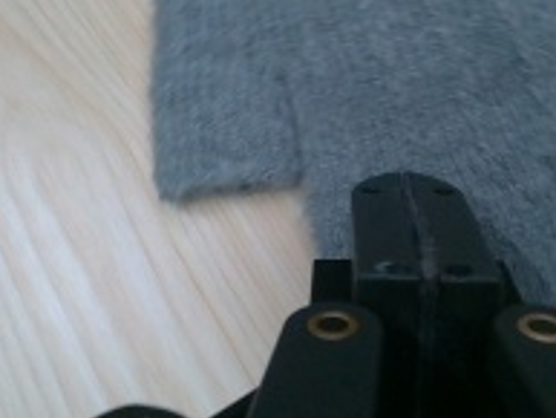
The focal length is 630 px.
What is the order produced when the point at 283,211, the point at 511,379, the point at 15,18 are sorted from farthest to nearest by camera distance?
the point at 15,18 > the point at 283,211 > the point at 511,379

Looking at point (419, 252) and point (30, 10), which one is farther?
point (30, 10)

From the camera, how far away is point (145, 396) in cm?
11.8

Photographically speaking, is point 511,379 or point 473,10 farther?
point 473,10

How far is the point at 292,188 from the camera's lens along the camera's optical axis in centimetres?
12.4

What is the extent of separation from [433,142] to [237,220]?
4.1cm

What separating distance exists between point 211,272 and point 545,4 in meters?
0.089

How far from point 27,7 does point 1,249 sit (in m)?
0.057

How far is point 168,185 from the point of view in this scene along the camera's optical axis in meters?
0.129

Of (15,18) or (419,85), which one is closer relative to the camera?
(419,85)

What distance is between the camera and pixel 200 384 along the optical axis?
0.383 feet

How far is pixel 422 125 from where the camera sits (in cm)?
12.4

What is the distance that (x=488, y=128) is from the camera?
12.0cm

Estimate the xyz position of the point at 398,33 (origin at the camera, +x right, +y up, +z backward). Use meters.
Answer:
(0.026, 0.037, -0.130)

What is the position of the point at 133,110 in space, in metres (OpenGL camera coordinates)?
(-0.030, 0.021, -0.136)

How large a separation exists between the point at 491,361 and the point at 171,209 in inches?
3.00

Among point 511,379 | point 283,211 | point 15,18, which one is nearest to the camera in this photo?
point 511,379

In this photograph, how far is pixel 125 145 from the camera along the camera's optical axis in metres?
0.134

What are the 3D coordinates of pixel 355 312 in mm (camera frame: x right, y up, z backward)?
(9, -12, -72)

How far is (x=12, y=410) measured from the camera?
0.398 ft

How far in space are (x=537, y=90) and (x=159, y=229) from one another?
8.0 centimetres

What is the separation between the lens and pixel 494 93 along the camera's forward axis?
0.401 feet

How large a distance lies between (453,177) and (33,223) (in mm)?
84
